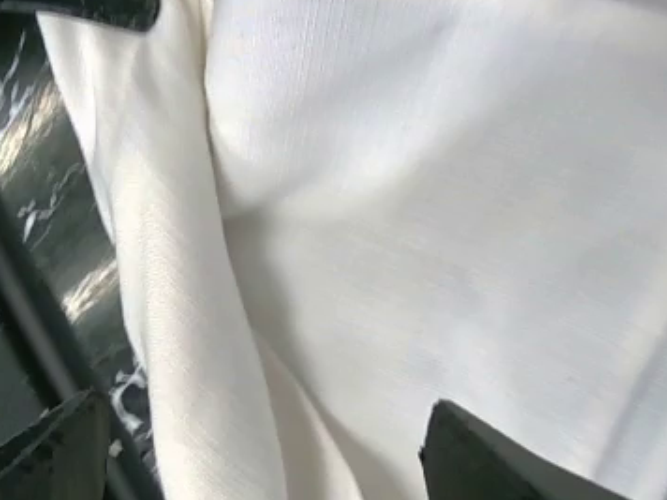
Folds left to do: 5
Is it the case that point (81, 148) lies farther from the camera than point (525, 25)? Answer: yes
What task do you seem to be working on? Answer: Handling or folding a cloth
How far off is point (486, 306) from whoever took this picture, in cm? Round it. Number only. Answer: 21
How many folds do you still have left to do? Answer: 5 folds
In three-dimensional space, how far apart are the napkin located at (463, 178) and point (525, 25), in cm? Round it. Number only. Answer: 4
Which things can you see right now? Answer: White cloth, dark streaked surface, dark gripper parts
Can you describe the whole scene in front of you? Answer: A white cloth with soft folds fills most of my view, with one long fold running down its left side. To the left is a dark, shiny surface with pale, marble-like streaks. Dark parts that look like my gripper show at the lower corners and the top left.
